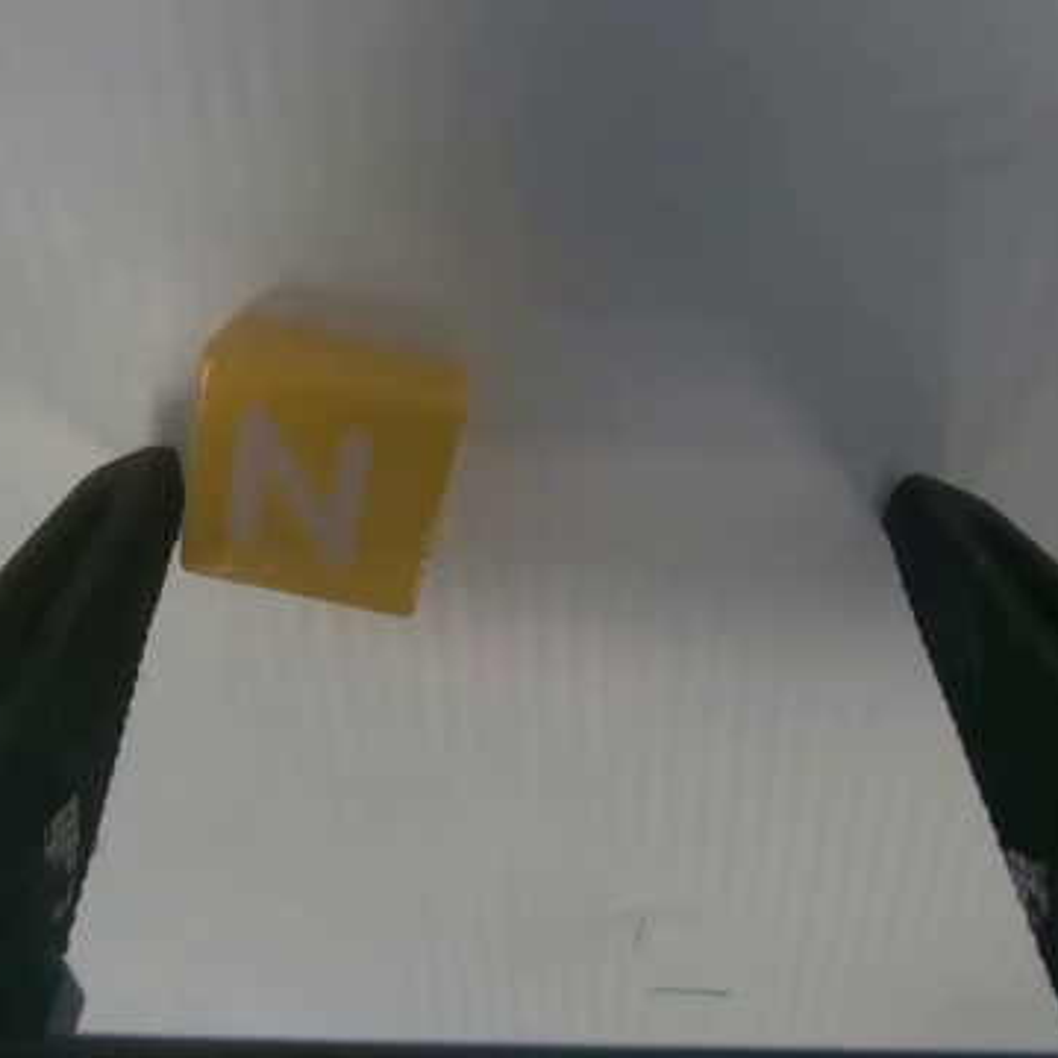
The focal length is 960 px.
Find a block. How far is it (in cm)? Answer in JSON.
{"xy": [333, 412], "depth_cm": 10.4}
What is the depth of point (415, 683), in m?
0.142
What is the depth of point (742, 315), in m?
0.114
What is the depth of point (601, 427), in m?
0.121
